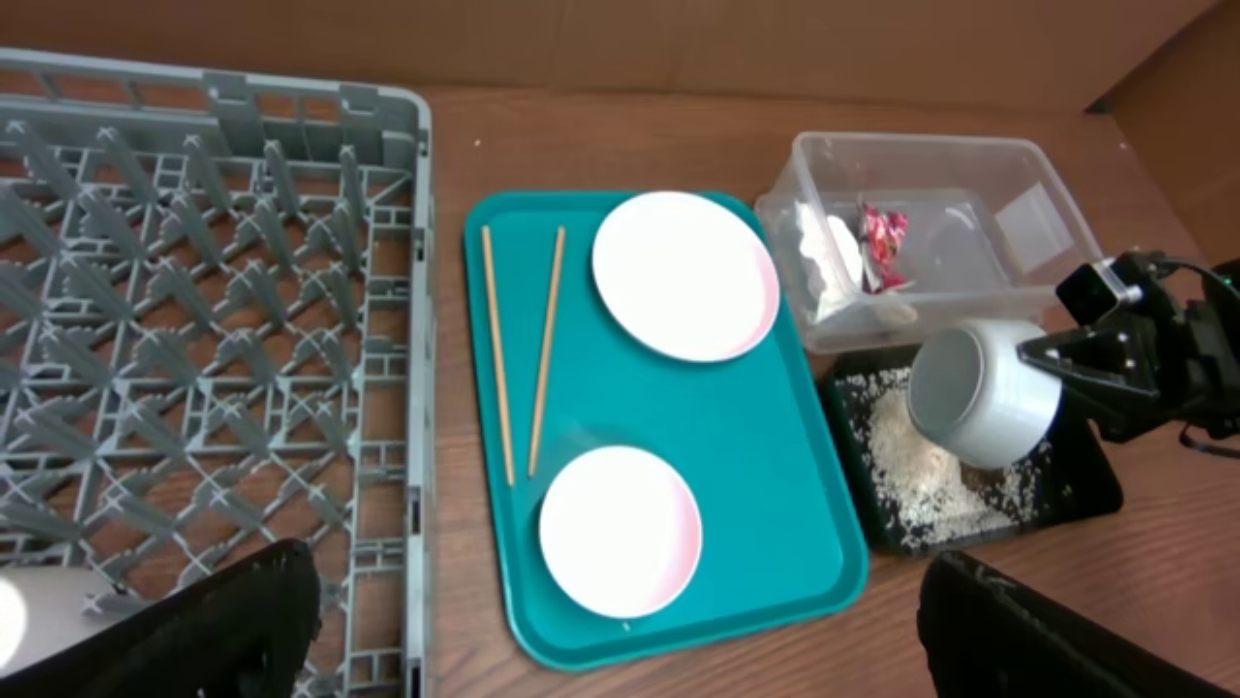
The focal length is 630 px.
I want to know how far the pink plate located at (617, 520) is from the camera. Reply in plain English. From where the picture was taken, the pink plate located at (617, 520) is about 0.476m away.
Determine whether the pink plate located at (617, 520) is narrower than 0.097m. no
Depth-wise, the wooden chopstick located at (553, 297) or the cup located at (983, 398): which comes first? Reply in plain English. Looking at the wooden chopstick located at (553, 297) and the cup located at (983, 398), the camera sits closer to the cup.
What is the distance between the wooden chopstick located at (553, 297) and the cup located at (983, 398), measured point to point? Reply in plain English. The Euclidean distance from the wooden chopstick located at (553, 297) to the cup located at (983, 398) measures 0.350m.
